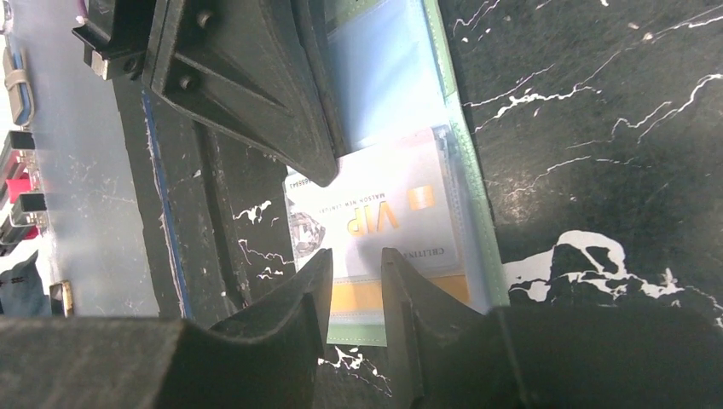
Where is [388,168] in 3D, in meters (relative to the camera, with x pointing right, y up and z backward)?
(0.011, 0.017, -0.157)

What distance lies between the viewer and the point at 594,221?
4.85 inches

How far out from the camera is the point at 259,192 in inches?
9.33

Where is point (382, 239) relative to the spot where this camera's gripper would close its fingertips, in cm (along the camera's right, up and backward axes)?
(1.1, 0.5, -1.1)

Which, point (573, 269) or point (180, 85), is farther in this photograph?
point (180, 85)

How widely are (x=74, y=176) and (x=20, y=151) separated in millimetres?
242

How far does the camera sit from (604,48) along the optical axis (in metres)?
0.117

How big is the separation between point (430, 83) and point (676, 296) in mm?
110

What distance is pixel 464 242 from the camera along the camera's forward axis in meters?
0.141

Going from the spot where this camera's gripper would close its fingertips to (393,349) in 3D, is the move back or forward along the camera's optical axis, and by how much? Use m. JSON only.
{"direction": "back", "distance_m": 0.040}

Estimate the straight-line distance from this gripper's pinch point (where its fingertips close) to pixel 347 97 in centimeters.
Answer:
7.6

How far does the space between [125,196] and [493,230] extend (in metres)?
0.376

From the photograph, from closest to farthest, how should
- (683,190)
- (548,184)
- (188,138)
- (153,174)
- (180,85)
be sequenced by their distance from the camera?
1. (683,190)
2. (548,184)
3. (180,85)
4. (188,138)
5. (153,174)

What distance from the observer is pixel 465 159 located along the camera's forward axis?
14.6 centimetres

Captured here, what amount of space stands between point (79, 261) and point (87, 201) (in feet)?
0.333

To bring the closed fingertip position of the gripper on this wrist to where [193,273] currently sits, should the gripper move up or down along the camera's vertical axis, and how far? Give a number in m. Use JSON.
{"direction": "down", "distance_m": 0.036}

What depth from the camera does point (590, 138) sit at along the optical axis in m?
0.122

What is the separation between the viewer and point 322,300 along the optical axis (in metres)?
0.114

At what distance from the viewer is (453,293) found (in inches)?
5.59

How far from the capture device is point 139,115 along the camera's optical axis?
0.341 metres

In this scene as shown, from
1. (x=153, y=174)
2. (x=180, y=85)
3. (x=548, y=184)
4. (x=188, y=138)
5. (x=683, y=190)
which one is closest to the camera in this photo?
(x=683, y=190)

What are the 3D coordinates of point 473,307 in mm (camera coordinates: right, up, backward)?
(42, -37, -139)

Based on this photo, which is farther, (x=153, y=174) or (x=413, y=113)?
(x=153, y=174)

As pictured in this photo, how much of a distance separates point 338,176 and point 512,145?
0.077 m

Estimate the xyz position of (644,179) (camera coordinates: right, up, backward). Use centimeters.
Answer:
(8.8, 0.9, -11.4)

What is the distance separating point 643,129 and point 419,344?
0.103 metres
